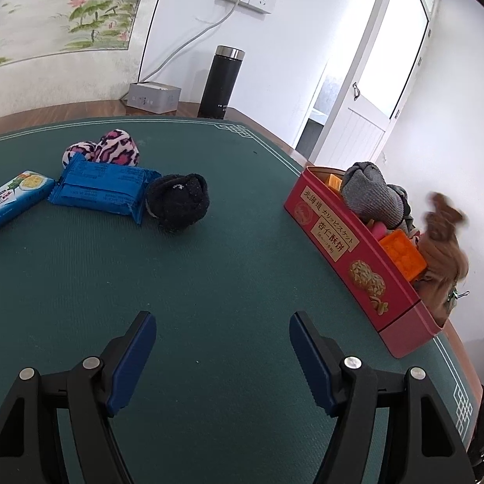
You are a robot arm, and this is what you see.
1. Would it be a mistake to describe the black flask as being to the right of the leopard sock at (110,149) in this photo?
no
2. To pan the camera from the black flask toward the leopard sock at (110,149), which way should it turn, right or left?
left
3. Looking at a transparency of this image from its reverse side, is the red biscuit box at (355,250) to the right or left?
left
4. If y coordinates were measured upward from the bottom edge of the photo, which of the black flask or the black sock at (178,202) would have the smaller y?
the black sock
5. Would a depth camera at this viewpoint give the grey sock at (371,196) a greater depth reading than the black flask?
no
6. If a background remover erased everything farther away than the nearer of the black flask and the grey sock at (371,196), would the black flask survive?
no
